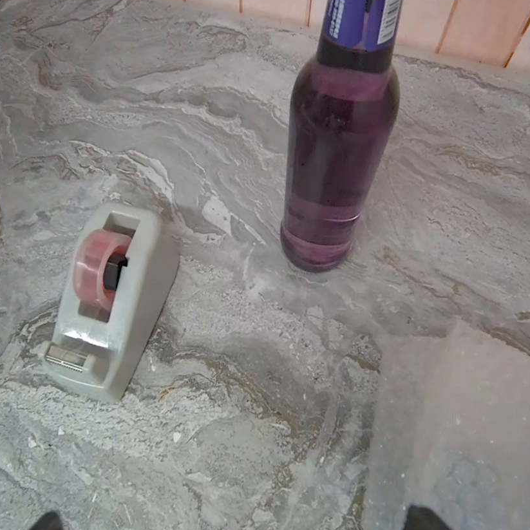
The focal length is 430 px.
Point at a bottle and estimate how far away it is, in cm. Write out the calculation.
Pixel: (344, 97)
Edge pixels: (295, 81), (398, 93)
Apparent size = sqrt((398 - 295)^2 + (93 - 81)^2) = 104 px
Real size: about 4.8 cm
Distance from the camera = focal length * real size / apparent size = 430 * 4.8 / 104 = 19.8 cm
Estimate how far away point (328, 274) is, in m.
0.323
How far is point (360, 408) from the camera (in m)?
0.281
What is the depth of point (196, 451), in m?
0.275
